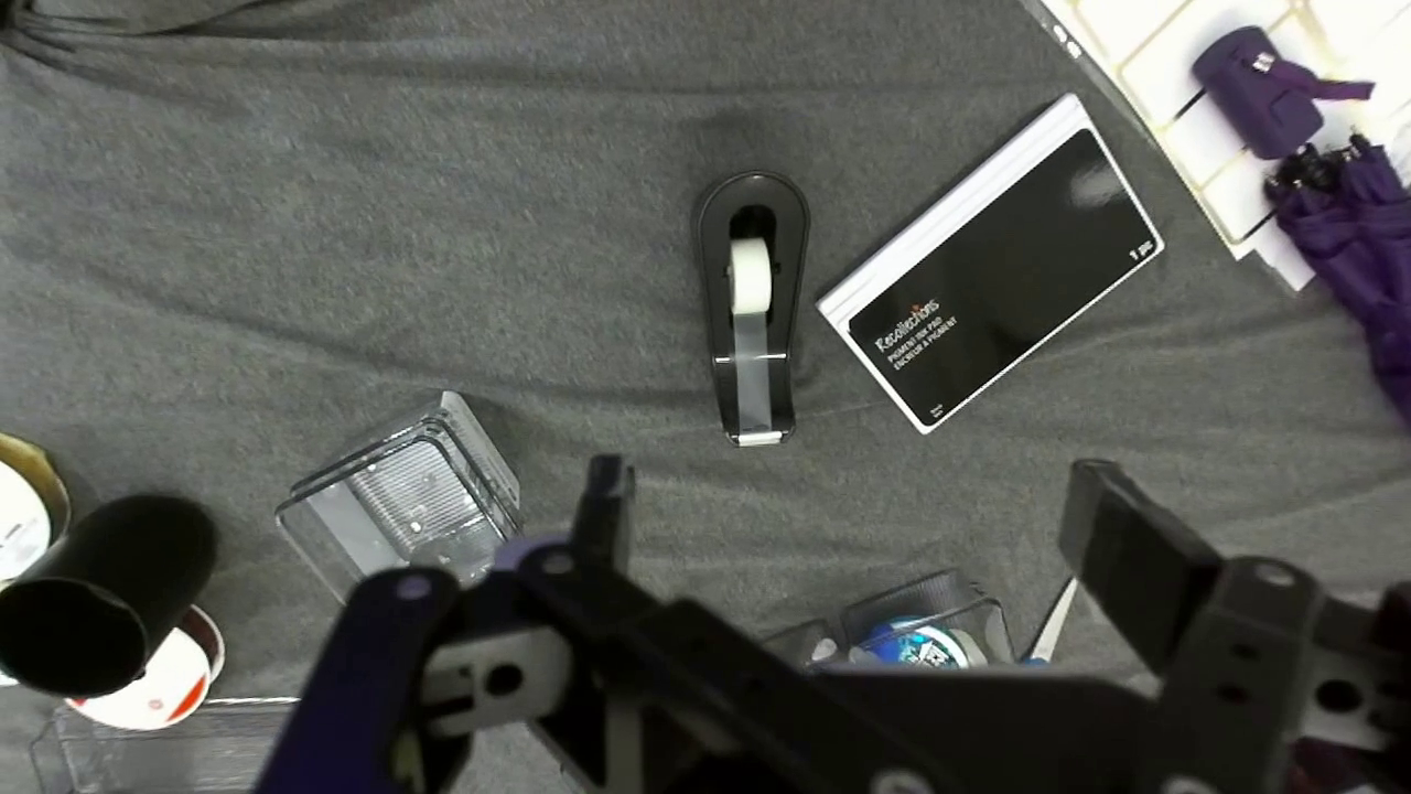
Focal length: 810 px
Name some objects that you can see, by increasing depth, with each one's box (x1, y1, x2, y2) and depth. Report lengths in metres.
- tape roll: [730, 238, 773, 316]; 0.454 m
- black tape dispenser: [696, 171, 809, 447]; 0.457 m
- black cylindrical cup: [0, 495, 217, 698]; 0.479 m
- purple umbrella: [1270, 137, 1411, 425]; 0.491 m
- clear plastic container: [277, 391, 519, 599]; 0.526 m
- tape roll: [66, 607, 226, 731]; 0.558 m
- tape roll: [869, 616, 984, 668]; 0.602 m
- clear plastic container: [841, 569, 1015, 668]; 0.620 m
- clear plastic container: [763, 620, 847, 668]; 0.629 m
- scissors: [1024, 578, 1078, 665]; 0.672 m

